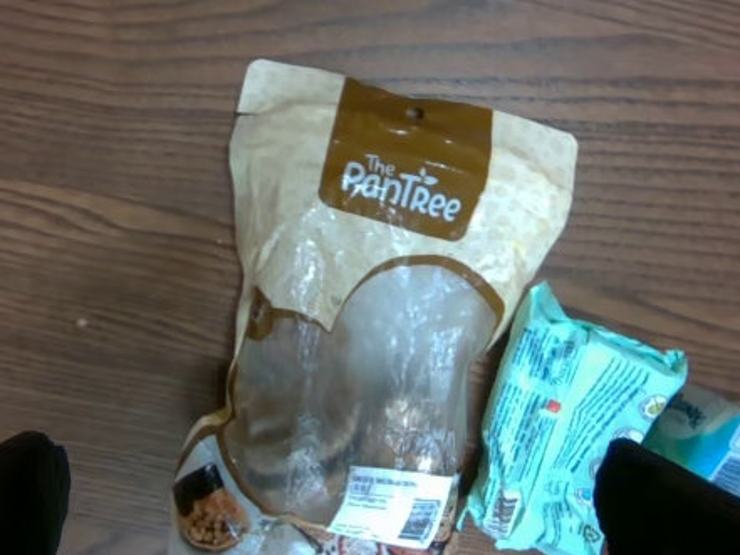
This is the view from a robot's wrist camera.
How far is it from the spot at pixel 713,47 over to the teal packet seen at 566,413 (metres)?
Answer: 0.185 metres
Give me the depth of the teal packet seen at 566,413. Give it in metres.
Answer: 0.249 metres
Please report the distance between the lens and the brown pouch seen at 373,307. Give it in metres.
Answer: 0.236 metres
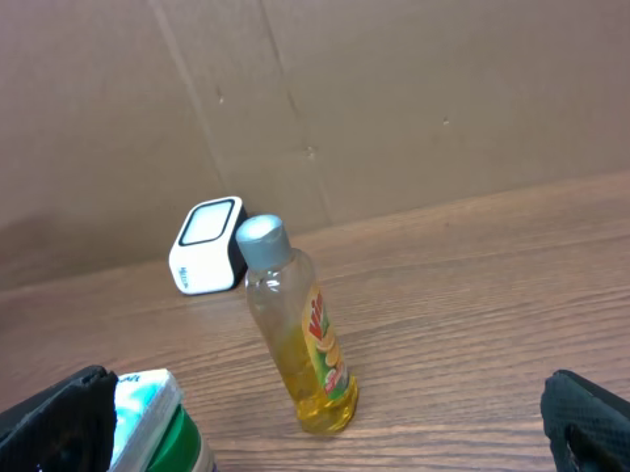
How far is it from the scanner seen at 208,245 over to the bottle seen at 301,327 (metres)?
Answer: 0.311 metres
Give me the depth of the scanner seen at 208,245. Give it in metres.
Answer: 0.561 metres
Please report the distance between the lens and the bottle seen at 301,327. Give it in metres.
Answer: 0.281 metres
